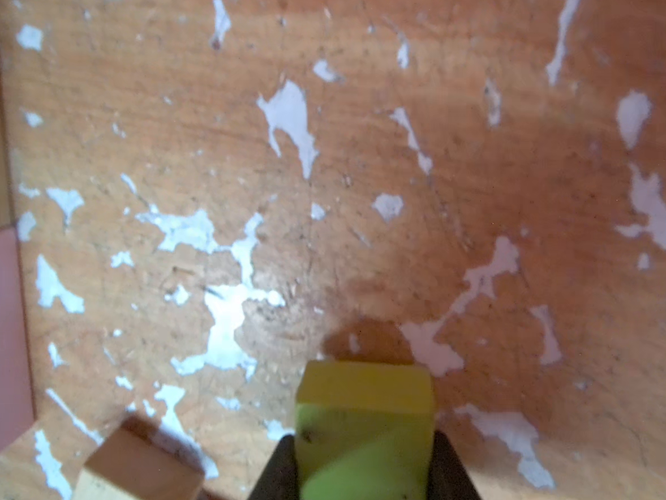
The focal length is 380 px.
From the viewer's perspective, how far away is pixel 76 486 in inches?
4.30

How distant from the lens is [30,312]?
0.378 feet

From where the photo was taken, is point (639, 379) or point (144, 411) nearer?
point (639, 379)

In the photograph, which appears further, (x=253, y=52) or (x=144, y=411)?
(x=144, y=411)

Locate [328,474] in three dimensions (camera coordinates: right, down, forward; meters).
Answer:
(-0.001, 0.045, 0.084)

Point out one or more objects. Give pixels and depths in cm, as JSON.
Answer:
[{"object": "small lime-green wooden block", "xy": [364, 394], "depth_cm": 8.3}]

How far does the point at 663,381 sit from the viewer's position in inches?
3.30

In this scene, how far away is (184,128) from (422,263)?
6.3 cm

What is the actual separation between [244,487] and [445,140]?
108 millimetres

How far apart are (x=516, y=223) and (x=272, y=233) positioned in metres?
0.057

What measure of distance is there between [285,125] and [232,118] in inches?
0.49

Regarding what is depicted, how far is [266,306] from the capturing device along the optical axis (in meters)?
0.100

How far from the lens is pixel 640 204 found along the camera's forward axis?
0.244 ft

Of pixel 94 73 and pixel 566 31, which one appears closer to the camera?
pixel 566 31

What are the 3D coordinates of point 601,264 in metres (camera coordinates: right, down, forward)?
(0.059, 0.003, 0.079)

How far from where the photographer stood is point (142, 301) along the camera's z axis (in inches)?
4.21

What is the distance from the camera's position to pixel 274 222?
9.3 cm

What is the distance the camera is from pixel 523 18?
0.070 meters
